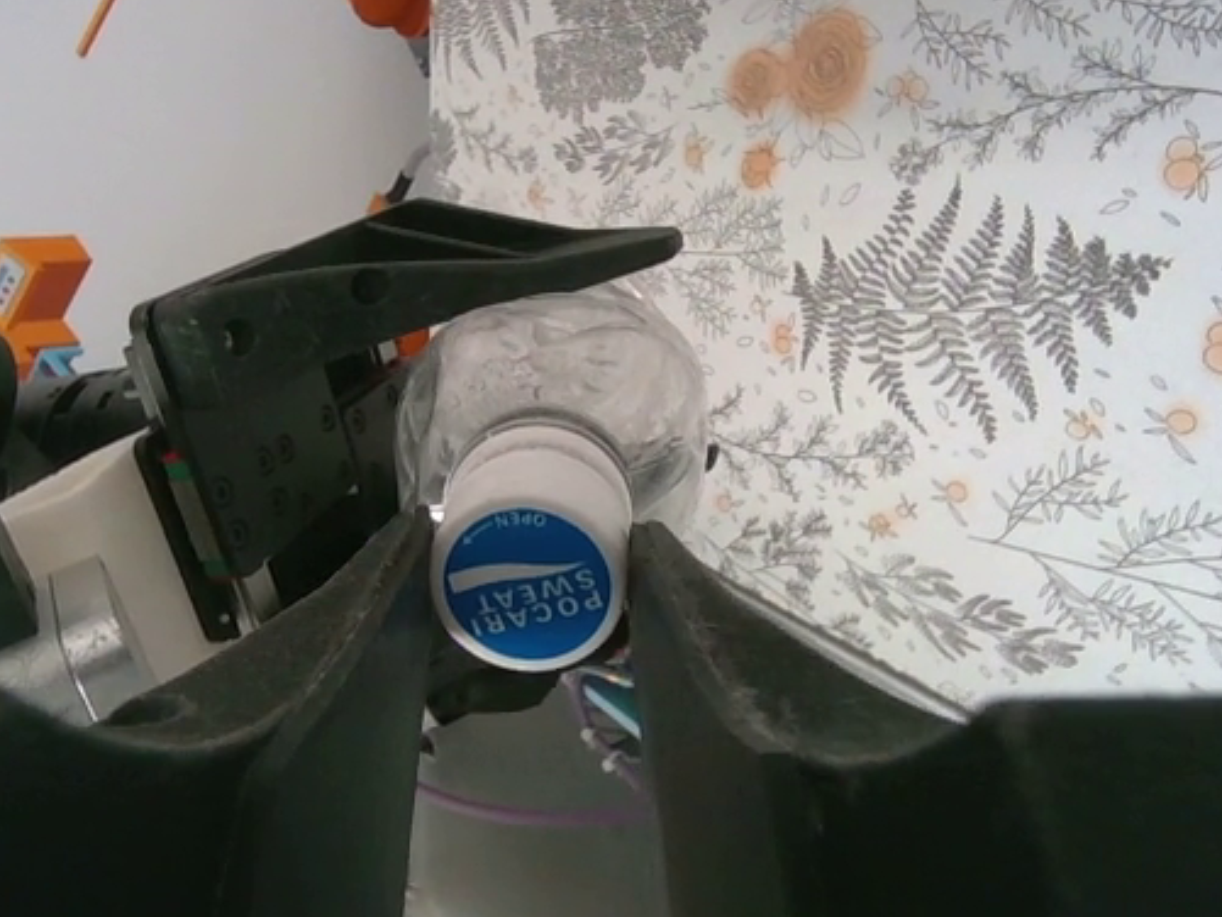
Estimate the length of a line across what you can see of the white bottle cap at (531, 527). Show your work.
Actual size ≈ 3.8 cm
Edge pixels: (519, 669), (541, 424)
Size in pixels = √((541 - 519)² + (669 - 424)²) = 246 px
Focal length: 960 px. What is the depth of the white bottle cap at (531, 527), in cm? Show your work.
Depth = focal length × actual size / size in pixels = 960 × 3.8 / 246 = 14.8 cm
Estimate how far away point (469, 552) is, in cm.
13.9
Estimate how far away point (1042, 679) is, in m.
0.36
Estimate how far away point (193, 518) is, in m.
0.20
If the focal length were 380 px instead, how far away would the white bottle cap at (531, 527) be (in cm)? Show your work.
Depth = focal length × actual size / size in pixels = 380 × 3.8 / 246 = 5.9 cm
